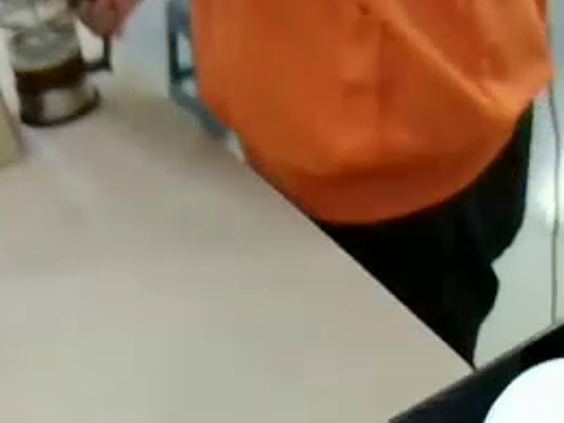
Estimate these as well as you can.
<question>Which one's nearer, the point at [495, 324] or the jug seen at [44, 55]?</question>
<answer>the jug seen at [44, 55]</answer>
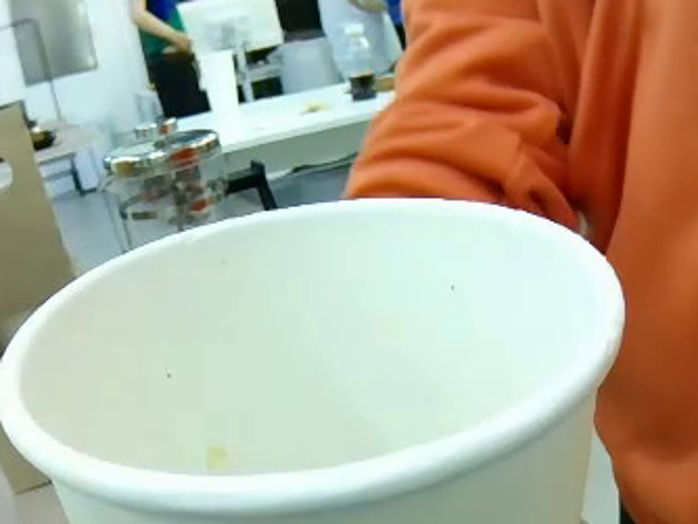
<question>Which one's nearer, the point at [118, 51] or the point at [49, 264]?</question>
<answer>the point at [49, 264]</answer>
